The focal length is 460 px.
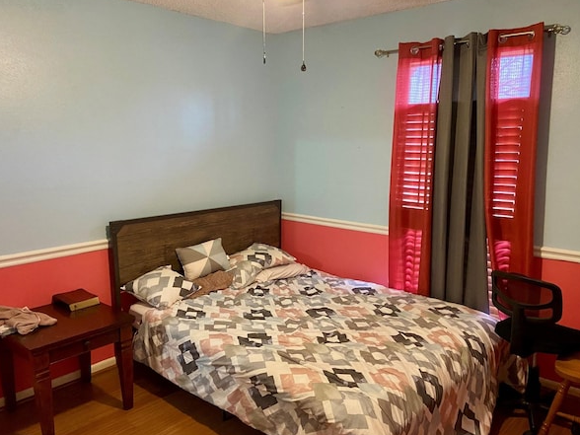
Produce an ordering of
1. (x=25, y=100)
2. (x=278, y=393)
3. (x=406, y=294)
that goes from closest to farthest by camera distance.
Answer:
(x=278, y=393) → (x=25, y=100) → (x=406, y=294)

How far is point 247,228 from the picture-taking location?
3801 mm

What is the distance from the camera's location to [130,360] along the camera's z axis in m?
2.63

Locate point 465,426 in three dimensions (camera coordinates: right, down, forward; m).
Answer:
(0.86, 1.03, 2.25)

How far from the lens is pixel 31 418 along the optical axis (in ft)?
8.47

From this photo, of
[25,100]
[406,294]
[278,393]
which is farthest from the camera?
[406,294]

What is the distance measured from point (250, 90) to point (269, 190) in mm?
857

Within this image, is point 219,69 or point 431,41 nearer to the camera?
point 431,41

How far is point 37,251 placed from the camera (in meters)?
2.74

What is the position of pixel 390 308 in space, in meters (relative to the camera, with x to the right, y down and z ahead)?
(0.63, 0.57, 2.90)

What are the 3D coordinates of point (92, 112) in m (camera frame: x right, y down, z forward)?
(-1.23, -0.65, 2.90)

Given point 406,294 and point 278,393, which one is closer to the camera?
point 278,393

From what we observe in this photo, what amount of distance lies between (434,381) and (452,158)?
4.85 ft

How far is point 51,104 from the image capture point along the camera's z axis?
2.72 metres

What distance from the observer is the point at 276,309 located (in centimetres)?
292

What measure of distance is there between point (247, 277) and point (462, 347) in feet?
5.05

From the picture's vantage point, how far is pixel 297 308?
2938 mm

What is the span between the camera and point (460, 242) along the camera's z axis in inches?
116

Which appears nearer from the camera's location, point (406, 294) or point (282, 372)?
point (282, 372)

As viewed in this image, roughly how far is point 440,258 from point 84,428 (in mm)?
2335

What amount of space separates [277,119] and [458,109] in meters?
1.62

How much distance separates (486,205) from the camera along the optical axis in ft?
9.19

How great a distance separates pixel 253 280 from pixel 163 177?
98 cm
